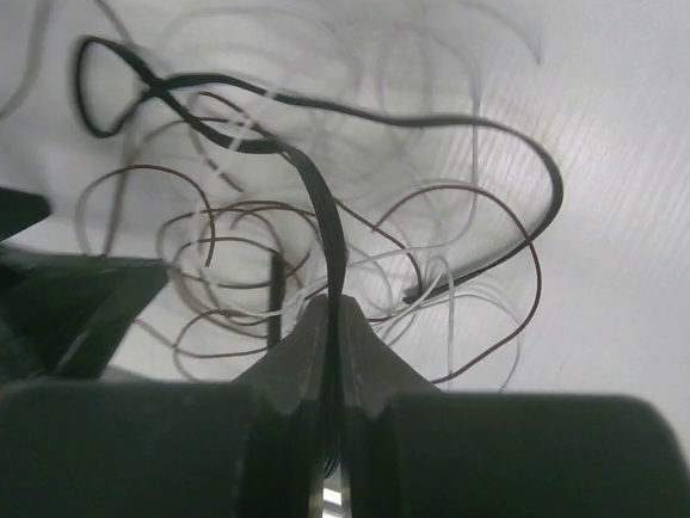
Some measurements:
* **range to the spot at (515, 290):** 24.0 cm
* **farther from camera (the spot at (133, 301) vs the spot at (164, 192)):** The spot at (164, 192)
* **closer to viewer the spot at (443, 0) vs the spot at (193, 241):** The spot at (443, 0)
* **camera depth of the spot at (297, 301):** 25.6 cm
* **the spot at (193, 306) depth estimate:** 26.7 cm
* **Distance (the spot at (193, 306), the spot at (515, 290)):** 17.7 cm
